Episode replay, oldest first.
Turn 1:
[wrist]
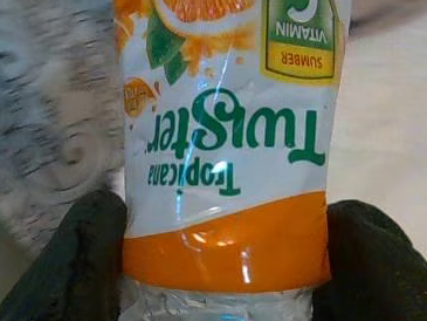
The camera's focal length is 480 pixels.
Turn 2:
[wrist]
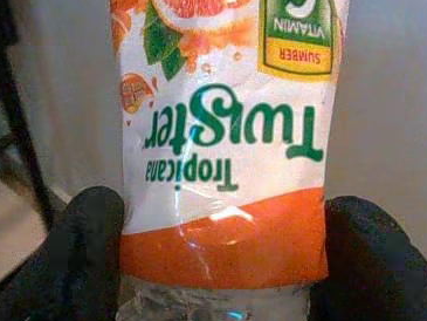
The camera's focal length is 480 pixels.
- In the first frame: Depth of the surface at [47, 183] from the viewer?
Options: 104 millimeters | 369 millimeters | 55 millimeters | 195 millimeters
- 369 millimeters
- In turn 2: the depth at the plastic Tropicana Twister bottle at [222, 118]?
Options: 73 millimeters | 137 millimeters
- 73 millimeters
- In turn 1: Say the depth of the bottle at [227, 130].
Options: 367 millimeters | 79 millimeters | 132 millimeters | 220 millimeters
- 79 millimeters
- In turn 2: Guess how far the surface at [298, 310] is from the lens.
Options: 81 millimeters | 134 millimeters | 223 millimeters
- 81 millimeters
